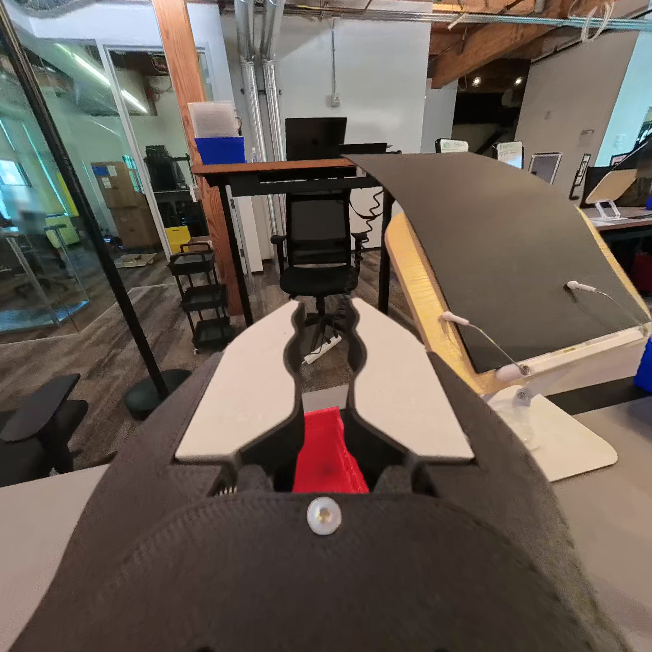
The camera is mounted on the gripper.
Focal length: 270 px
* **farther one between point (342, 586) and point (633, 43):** Point (633, 43).
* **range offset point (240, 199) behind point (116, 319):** 0.66 m.
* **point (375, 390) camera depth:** 0.08 m.
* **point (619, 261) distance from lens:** 2.62 m.
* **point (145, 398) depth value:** 1.54 m.
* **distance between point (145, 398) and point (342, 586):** 1.86 m.
